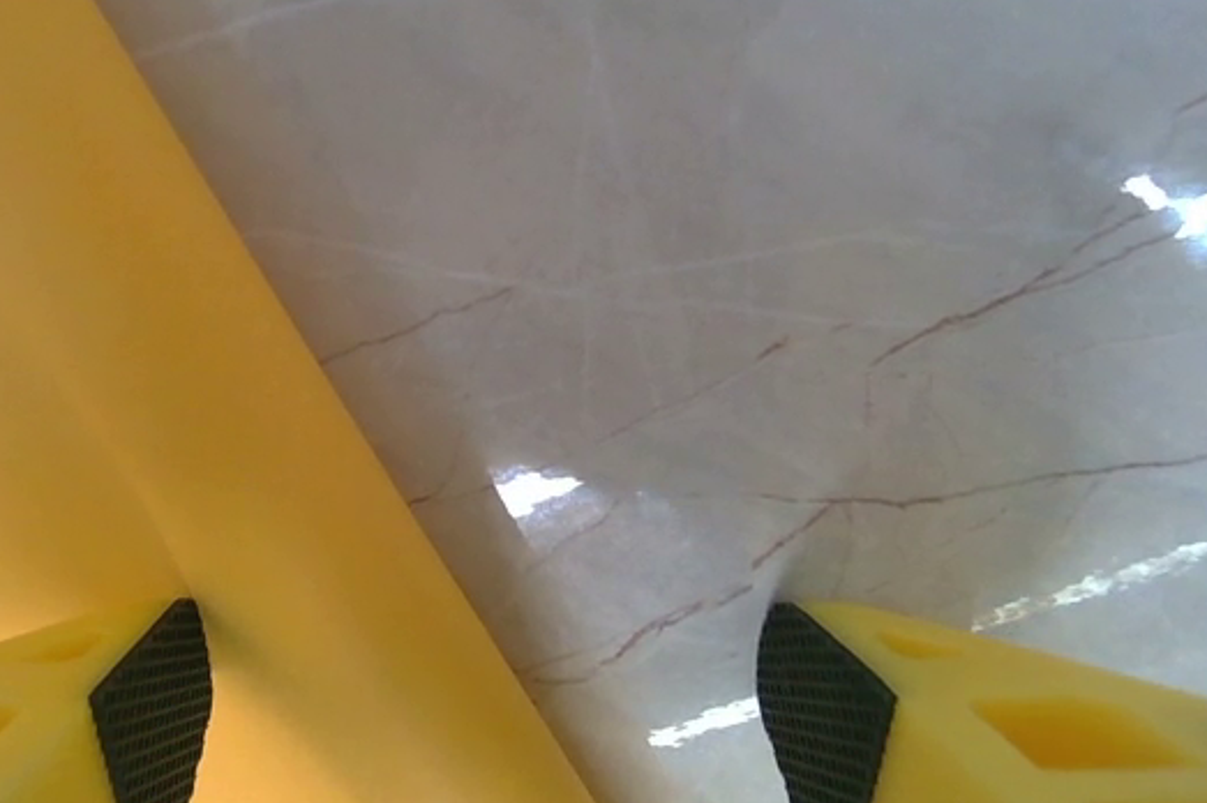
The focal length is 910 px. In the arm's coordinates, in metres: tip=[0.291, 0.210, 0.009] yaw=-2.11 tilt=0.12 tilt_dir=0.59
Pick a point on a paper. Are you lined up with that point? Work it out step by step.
Paper: at (1, 344)
Going straight down, the gripper lands at: (488, 642)
Error right in the image ≈ -0.045 m
Error up in the image ≈ 0.034 m
Image right, in the arm's axes = (cos(yaw), sin(yaw)) = (cos(-2.11), sin(-2.11)) = (-0.513, -0.858)
Image up, in the arm's axes = (-sin(yaw), cos(yaw)) = (0.858, -0.513)
Move = error right × image right + error up × image up = -0.045 × (-0.513, -0.858) + 0.034 × (0.858, -0.513) = (0.052, 0.021) m
New position = tip + move = (0.291, 0.210) + (0.052, 0.021) = (0.343, 0.231) m
Length of the move = √(0.052² + 0.021²) = 0.056 m
Lined up (within 0.02 m)? 0.056 ≥ 0.02, so no
